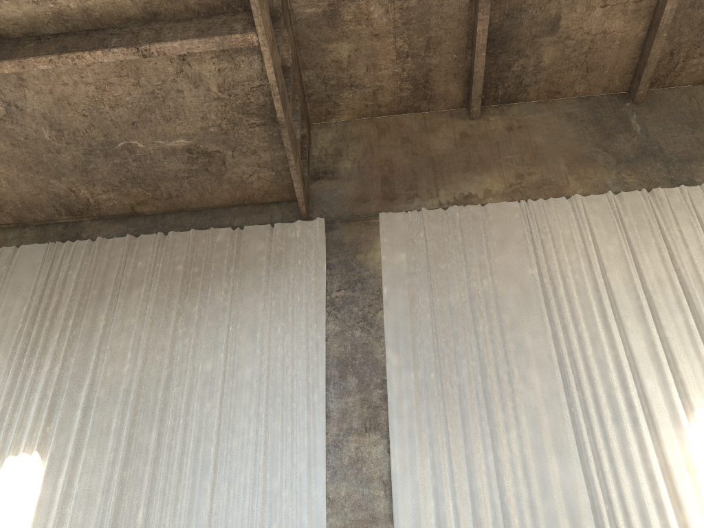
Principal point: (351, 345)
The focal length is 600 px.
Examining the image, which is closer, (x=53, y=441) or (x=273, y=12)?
(x=53, y=441)

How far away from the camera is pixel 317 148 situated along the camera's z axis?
12.2m

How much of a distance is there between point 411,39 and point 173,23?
4619mm

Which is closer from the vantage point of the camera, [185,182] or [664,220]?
[664,220]

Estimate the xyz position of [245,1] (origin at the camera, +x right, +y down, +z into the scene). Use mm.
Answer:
(-1469, -4726, 8301)

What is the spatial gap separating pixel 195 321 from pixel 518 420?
17.4ft

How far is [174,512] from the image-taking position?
8274 mm

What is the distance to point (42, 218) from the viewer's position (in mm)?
11684

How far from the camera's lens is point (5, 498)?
8.66 metres

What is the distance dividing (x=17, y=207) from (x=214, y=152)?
4.14 metres

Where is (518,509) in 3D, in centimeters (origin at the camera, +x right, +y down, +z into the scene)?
(216, 213, 786)

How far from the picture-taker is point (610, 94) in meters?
12.2

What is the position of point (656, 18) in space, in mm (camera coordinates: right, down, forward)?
(5395, -5808, 10715)

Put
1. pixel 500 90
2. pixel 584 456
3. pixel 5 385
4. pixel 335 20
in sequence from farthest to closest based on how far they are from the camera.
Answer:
pixel 500 90 → pixel 335 20 → pixel 5 385 → pixel 584 456

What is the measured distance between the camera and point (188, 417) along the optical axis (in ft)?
29.7

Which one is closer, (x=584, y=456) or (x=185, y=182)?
(x=584, y=456)

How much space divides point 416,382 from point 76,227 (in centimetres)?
740

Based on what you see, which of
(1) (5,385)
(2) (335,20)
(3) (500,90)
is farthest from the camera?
(3) (500,90)

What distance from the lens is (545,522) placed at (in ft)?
25.4

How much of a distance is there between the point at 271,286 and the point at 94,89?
406cm

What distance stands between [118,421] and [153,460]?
0.93 meters

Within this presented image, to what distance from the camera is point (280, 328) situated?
970 cm

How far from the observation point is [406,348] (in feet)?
30.5
